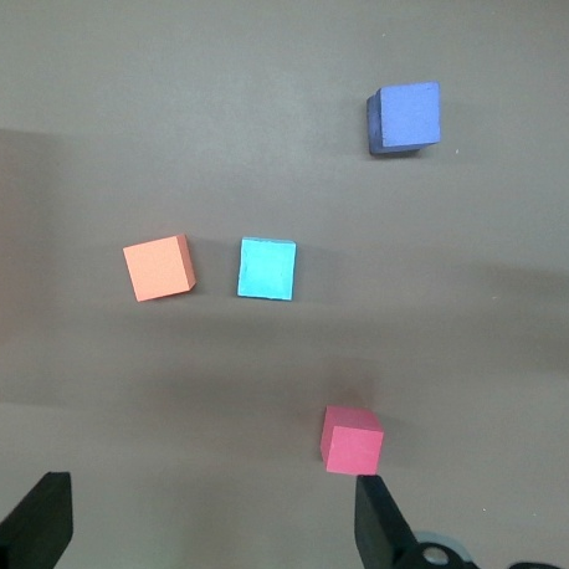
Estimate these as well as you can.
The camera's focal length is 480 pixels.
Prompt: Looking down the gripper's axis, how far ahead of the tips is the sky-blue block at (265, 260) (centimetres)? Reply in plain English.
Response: The sky-blue block at (265, 260) is 35.6 centimetres ahead.

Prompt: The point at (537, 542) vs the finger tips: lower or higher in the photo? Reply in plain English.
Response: In the photo, the point at (537, 542) appears lower than the finger tips.

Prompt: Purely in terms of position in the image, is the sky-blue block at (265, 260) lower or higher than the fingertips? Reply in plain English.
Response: The sky-blue block at (265, 260) is higher in the image.

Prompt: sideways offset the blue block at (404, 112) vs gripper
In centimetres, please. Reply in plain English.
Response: About 17.0 centimetres right.

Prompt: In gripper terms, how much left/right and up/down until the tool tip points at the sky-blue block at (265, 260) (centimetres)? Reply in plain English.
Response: Correction is 3.0 centimetres right and 7.7 centimetres up.

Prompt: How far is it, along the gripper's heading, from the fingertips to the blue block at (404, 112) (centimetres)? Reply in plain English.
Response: Approx. 34.1 centimetres.

